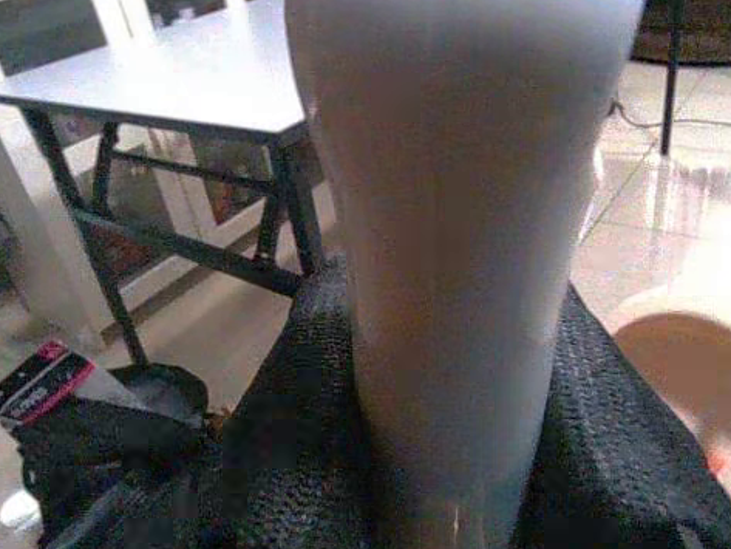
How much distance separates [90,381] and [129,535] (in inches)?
8.15

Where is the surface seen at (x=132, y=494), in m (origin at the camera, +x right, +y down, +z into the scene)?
(-0.279, 0.262, 0.770)

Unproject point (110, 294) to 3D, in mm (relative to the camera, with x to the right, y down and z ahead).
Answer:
(-431, 34, 1076)

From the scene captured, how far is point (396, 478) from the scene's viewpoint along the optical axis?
0.06 metres

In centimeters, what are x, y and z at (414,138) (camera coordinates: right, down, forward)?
(0.5, -1.4, 6.3)

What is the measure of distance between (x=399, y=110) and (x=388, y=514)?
1.65 inches

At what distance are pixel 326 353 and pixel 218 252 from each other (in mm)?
752

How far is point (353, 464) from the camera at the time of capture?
0.06 metres

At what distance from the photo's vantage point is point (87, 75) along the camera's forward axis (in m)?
0.86

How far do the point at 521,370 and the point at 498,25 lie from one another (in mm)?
32

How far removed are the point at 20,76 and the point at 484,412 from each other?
1.07 m

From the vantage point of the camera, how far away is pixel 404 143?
64mm

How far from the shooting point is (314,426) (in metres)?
0.06

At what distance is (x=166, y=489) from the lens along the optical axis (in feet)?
2.58

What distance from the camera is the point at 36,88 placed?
83.6 cm

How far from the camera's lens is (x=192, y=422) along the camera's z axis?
2.963ft

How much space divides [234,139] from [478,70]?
519 mm

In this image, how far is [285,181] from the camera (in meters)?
0.60
